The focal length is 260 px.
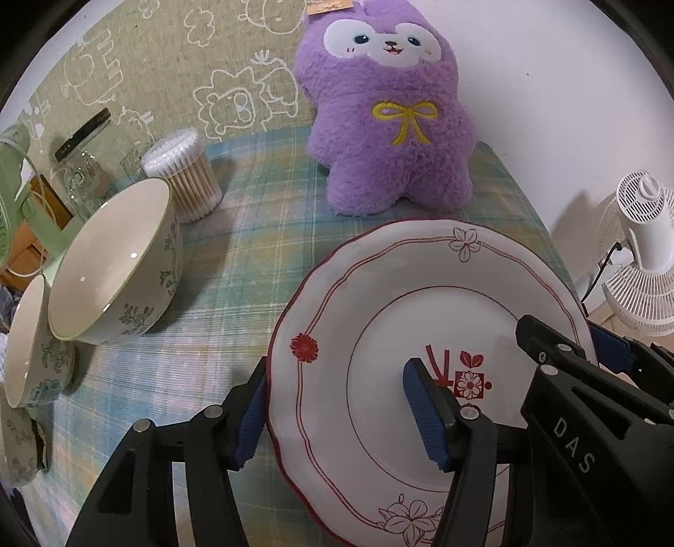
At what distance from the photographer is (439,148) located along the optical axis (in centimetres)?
14.6

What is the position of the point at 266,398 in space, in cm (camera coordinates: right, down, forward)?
(-3.0, 4.2, 9.5)

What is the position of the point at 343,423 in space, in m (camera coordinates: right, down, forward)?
(0.001, 0.058, 0.106)

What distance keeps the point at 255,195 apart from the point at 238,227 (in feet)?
0.13

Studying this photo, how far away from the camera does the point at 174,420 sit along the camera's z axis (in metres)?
0.12

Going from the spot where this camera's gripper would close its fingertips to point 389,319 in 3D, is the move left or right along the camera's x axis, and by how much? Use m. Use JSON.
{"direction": "right", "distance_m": 0.027}

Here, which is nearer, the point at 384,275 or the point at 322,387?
the point at 322,387

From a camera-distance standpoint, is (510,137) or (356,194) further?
(510,137)

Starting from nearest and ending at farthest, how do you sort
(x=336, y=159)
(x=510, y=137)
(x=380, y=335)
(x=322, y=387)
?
(x=322, y=387) < (x=380, y=335) < (x=336, y=159) < (x=510, y=137)

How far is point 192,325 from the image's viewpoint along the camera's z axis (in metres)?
0.15

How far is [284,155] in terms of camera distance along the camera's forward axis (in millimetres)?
243

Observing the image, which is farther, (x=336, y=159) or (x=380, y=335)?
(x=336, y=159)

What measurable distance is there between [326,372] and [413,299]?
0.06 metres

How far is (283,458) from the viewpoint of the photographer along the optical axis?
0.08 metres

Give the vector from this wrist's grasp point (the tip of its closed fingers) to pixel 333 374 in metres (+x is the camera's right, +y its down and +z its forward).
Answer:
(-0.003, 0.003, -0.015)

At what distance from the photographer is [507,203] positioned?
0.631 ft

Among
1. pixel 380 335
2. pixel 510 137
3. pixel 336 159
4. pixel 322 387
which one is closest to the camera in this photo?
pixel 322 387

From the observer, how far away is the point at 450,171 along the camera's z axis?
0.520 ft

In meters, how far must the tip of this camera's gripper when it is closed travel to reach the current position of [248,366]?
0.05

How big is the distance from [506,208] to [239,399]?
24.3 cm

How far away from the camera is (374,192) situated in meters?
0.17

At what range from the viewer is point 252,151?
0.25 m

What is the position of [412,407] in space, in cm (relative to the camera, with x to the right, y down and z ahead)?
(3.2, 5.0, 10.2)

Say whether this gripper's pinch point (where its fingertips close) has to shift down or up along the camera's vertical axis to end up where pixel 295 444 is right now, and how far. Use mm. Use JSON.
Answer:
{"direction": "down", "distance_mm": 23}

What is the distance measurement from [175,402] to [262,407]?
3.37 inches

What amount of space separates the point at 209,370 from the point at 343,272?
0.10m

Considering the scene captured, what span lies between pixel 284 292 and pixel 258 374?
0.236 feet
